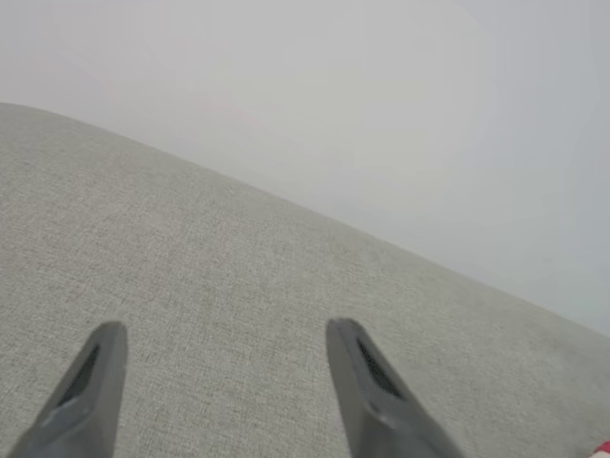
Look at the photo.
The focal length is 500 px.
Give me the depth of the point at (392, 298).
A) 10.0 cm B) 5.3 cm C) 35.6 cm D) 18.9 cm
C) 35.6 cm
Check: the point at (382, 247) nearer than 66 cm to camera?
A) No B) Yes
B) Yes
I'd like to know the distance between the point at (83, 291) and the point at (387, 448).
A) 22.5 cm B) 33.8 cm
A) 22.5 cm
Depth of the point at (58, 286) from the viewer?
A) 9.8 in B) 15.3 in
A) 9.8 in
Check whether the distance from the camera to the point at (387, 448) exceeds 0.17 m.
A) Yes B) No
B) No
